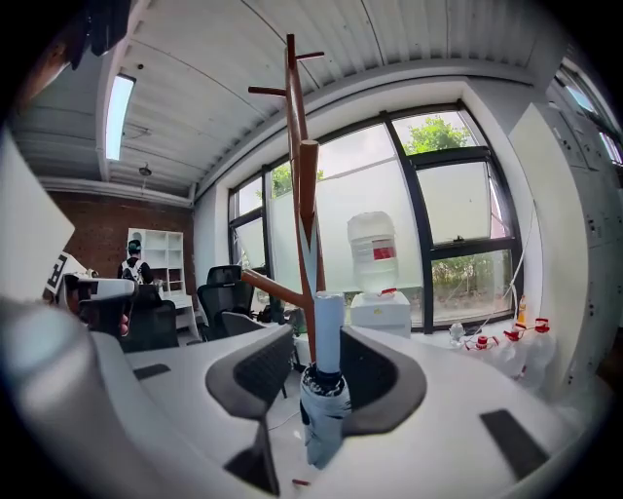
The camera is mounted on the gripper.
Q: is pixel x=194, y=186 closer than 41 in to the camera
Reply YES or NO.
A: NO
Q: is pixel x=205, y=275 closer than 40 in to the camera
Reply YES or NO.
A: NO
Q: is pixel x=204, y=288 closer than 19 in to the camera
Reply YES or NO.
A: NO
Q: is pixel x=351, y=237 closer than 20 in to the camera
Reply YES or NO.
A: NO
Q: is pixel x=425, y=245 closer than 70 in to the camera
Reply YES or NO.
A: YES
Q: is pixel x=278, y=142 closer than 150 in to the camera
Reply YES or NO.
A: YES
